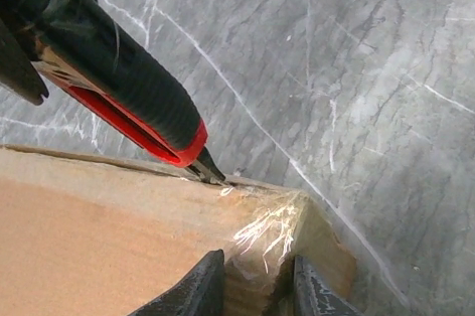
Input: Is the red-and-black utility knife at pixel (83, 51) inside 3 centimeters of the manipulator's finger tips? True or false?
Output: False
Input: How far to go forward till I'm level with the box at pixel (61, 233), in cm? Digits only.
Output: 3.6
Input: Estimate the left/right move needed to align the gripper with the box at pixel (61, 233). [cm]
Output: 9.4 to the left
